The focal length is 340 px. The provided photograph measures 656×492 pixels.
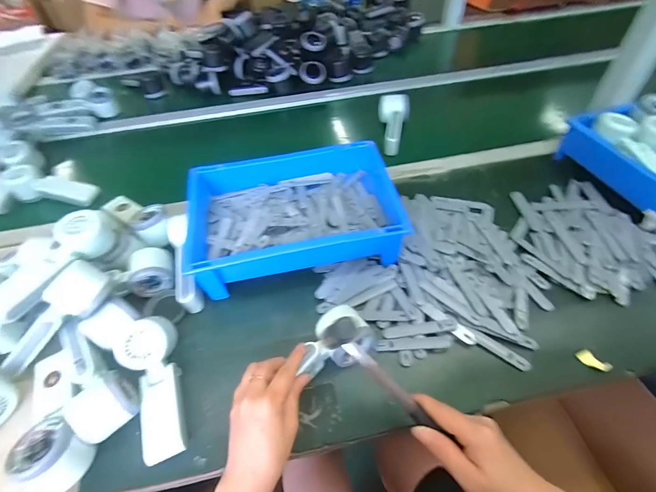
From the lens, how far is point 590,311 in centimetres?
44.2

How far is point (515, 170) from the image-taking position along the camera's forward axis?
62.9cm

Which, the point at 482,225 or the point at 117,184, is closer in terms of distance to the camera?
the point at 482,225

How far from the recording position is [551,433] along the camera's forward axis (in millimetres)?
702

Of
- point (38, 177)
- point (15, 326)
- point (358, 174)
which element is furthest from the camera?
point (38, 177)

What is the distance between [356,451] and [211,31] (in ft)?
4.161

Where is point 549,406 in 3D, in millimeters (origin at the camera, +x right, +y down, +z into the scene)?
(460, 334, 698)

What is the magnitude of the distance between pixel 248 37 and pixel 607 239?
2.973 ft

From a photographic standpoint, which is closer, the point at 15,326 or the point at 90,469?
the point at 90,469

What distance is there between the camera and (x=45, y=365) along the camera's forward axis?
425 mm

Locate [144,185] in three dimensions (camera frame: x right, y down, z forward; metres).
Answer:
(-0.577, -0.192, 1.058)

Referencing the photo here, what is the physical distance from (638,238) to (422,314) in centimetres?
35.1

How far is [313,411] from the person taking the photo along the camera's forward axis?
393 mm

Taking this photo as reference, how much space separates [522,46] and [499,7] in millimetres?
159

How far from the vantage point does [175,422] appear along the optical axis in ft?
1.233

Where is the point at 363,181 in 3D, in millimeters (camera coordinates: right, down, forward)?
(63, -113, 587)

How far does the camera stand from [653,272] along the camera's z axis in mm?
468

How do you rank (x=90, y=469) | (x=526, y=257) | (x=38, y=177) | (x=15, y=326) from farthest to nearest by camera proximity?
(x=38, y=177) > (x=526, y=257) > (x=15, y=326) > (x=90, y=469)

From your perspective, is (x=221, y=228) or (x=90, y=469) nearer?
(x=90, y=469)

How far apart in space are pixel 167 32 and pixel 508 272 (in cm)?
116.0

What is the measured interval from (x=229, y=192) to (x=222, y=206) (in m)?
0.032

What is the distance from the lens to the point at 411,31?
100.1 cm

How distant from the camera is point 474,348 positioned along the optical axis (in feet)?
1.395
